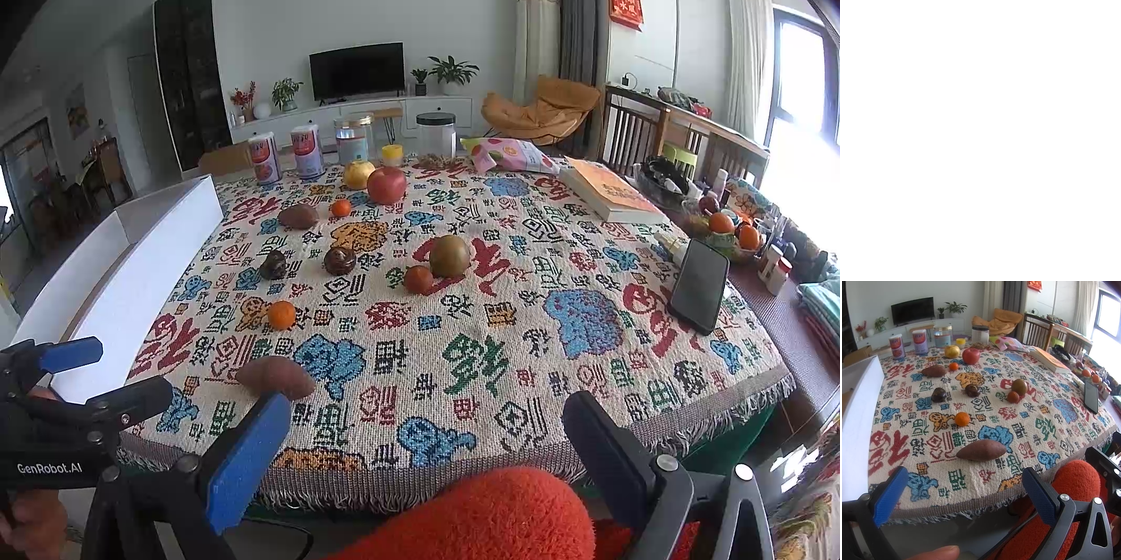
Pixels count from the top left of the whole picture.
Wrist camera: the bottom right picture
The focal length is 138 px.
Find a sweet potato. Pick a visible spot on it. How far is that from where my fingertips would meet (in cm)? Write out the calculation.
Where the fingertips would meet: pixel (964, 464), depth ≈ 13.1 cm
Sweet potato: pixel (981, 450), depth ≈ 22.8 cm
Ahead = object depth - fingertip depth = 22.8 - 13.1 = 9.7 cm
Right of the fingertips ≈ 2.9 cm
Down from the fingertips ≈ 0.3 cm
Straight-line distance = sqrt(ahead^2 + right^2 + down^2) = sqrt(9.7^2 + 2.9^2 + 0.3^2) = 10.1 cm
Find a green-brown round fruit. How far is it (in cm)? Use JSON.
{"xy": [1019, 387], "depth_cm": 34.6}
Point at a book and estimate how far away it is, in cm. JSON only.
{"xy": [1050, 360], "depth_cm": 49.7}
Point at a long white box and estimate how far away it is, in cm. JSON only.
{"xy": [855, 418], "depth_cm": 21.9}
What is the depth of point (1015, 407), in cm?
33.8
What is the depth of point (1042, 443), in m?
0.272
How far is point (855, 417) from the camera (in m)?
0.222
